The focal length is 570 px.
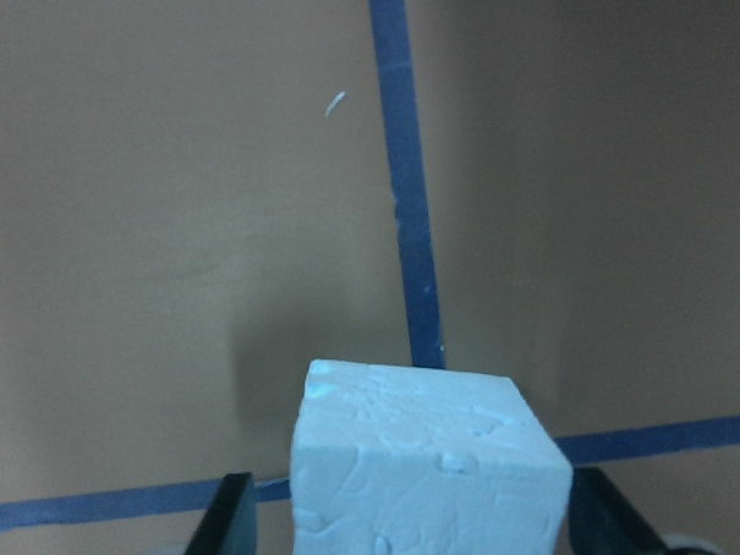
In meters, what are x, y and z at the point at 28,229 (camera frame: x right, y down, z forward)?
(-0.108, -0.015, 0.180)

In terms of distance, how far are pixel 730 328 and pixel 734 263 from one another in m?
0.021

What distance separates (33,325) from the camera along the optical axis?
0.612ft

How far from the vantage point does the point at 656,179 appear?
0.176 metres

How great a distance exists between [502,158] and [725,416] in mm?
115

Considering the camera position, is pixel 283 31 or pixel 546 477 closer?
pixel 546 477

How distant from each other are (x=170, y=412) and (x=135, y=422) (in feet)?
0.042

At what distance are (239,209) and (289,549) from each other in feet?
0.397

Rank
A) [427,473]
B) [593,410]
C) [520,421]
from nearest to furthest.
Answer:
[427,473] < [520,421] < [593,410]

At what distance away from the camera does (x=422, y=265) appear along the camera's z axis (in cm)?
18.1

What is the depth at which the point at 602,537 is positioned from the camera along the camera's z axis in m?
0.125

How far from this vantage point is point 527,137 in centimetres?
17.3

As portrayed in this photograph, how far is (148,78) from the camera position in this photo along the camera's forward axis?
17.1cm

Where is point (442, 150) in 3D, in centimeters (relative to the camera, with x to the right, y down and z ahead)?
(2.2, -3.8, 17.4)

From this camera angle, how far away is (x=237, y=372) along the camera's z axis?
0.622 feet

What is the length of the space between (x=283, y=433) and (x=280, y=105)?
10.7 centimetres

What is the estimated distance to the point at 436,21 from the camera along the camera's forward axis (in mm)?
166

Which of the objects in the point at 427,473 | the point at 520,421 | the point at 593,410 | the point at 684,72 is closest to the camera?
the point at 427,473

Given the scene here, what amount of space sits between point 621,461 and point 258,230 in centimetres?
14.3

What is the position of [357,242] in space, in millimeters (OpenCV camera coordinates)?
(-4, -11, 180)

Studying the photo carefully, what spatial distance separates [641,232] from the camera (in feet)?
0.586

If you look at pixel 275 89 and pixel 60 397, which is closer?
pixel 275 89

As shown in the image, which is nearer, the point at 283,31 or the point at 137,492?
the point at 283,31
